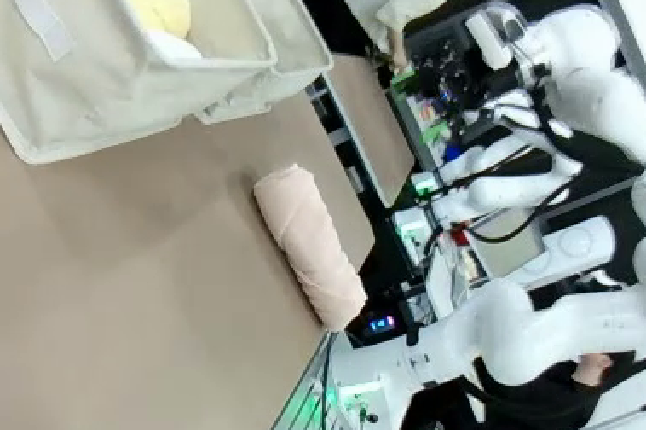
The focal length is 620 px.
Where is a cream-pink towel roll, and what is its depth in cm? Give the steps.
Pixel: (287, 195)
Opposite edges: (276, 171), (346, 325)
Apparent size = √((346 - 276)² + (325 - 171)²) = 169 px
Real size ≈ 21.4 cm
Distance = focal length × real size / apparent size = 620 × 21.4 / 169 = 78.5 cm
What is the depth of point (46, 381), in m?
0.375
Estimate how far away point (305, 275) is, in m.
0.776
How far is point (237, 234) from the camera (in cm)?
69.2
